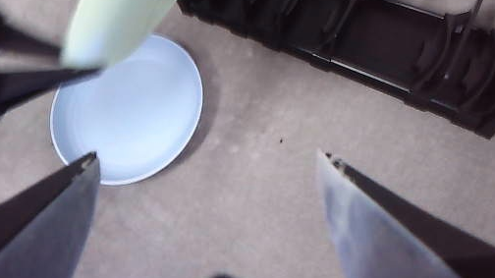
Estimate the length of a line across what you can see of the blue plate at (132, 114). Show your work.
Real span ≈ 19.8 cm
Opposite edges: (61, 158), (201, 77)
Span in the image = √((201 - 61)² + (158 - 77)²) = 162 px
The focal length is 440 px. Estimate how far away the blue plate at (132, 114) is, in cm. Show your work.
Distance from the camera = focal length · real span / span in the image = 440 · 19.8 / 162 = 53.8 cm
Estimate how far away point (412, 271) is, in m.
0.086
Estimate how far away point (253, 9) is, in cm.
57.5
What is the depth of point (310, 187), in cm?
48.4
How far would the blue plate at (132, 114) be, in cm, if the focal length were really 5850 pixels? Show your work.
Distance from the camera = focal length · real span / span in the image = 5850 · 19.8 / 162 = 715.0 cm
